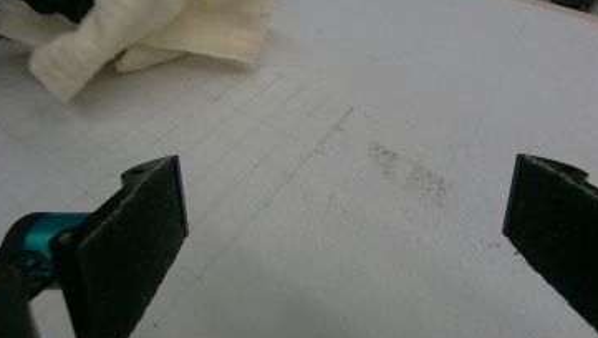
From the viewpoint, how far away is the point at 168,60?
0.263m

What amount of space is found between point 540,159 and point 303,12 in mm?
282

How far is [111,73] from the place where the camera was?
0.825ft

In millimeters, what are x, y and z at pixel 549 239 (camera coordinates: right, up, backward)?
(56, -16, -80)

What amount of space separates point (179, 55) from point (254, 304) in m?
0.194

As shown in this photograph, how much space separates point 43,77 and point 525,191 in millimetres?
239

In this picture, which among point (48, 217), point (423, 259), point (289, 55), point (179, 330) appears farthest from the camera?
point (289, 55)

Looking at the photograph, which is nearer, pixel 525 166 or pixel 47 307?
pixel 525 166

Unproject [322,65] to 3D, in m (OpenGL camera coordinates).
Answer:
(0.018, 0.078, -0.268)

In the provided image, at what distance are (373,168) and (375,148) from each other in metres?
0.016

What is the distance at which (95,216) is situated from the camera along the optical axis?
6.6 centimetres

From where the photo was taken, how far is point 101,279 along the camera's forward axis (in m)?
0.062

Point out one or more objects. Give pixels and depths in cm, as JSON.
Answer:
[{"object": "cloth", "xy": [163, 9], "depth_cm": 21.4}, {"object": "mat", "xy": [385, 232], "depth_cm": 17.7}]

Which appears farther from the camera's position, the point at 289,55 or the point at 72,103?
the point at 289,55

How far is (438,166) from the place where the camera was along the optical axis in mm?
207

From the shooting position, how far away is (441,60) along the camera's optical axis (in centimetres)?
27.9

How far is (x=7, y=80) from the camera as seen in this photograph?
0.243 m

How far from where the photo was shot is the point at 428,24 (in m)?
0.318
